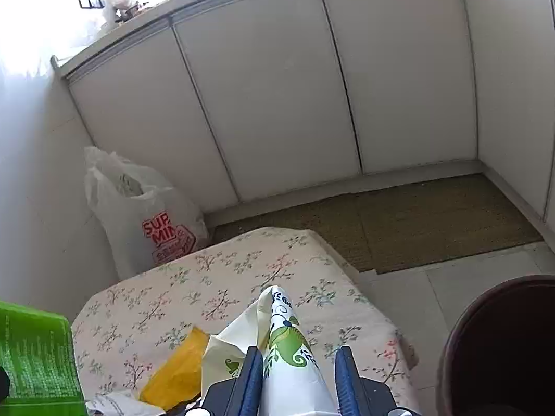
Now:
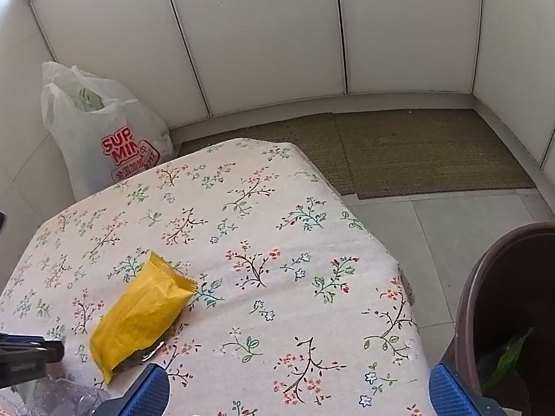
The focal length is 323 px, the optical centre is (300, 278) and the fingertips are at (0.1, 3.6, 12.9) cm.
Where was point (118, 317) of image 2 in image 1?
[165, 376]
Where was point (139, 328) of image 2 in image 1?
[184, 384]
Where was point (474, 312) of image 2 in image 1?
[449, 362]
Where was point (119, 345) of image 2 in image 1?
[166, 397]
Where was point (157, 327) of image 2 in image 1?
[198, 384]
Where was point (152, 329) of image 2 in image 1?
[194, 385]
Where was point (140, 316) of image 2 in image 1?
[184, 375]
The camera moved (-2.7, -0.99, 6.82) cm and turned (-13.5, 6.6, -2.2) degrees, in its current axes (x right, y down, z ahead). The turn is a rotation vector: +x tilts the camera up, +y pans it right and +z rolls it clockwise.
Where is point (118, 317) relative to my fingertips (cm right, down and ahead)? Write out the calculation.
Match in image 1: (165, 376)
Lens distortion: too large to triangulate
Depth ≈ 25.4 cm
Right of the camera ≈ -16.4 cm
Down from the camera ≈ 3.5 cm
Offset = (right, down, depth) − fingertips = (-16.4, 3.5, 25.4) − (0.1, 3.6, 12.9) = (-16.5, -0.1, 12.5) cm
Between the fingers? no
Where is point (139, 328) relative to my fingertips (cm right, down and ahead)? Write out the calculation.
Match in image 1: (184, 384)
Lens distortion: too large to triangulate
Depth ≈ 25.4 cm
Right of the camera ≈ -14.1 cm
Down from the camera ≈ 4.4 cm
Offset = (right, down, depth) − fingertips = (-14.1, 4.4, 25.4) − (0.1, 3.6, 12.9) = (-14.2, 0.8, 12.5) cm
Between the fingers? no
